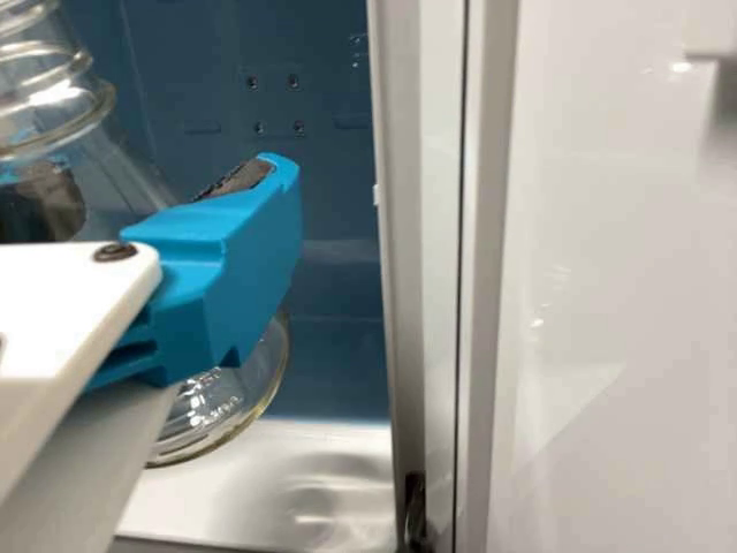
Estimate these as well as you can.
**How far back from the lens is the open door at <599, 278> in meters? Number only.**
0.091

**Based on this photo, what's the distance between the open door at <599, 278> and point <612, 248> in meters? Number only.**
0.007

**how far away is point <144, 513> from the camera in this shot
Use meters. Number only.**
0.257

